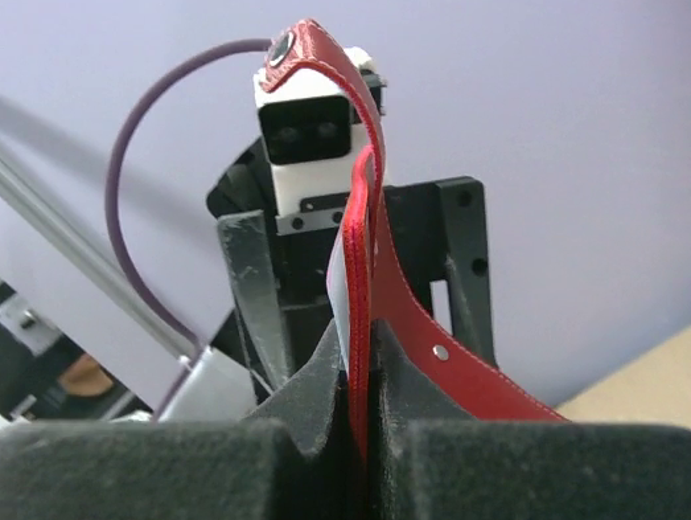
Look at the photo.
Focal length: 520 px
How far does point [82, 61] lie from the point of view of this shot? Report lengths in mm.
About 632 mm

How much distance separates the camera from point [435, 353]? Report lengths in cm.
About 14.5 cm

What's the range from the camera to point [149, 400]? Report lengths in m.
About 1.036 m

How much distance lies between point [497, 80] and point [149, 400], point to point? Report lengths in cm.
About 86.6 cm

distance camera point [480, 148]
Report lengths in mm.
About 622 mm

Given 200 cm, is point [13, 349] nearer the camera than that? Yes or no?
Yes

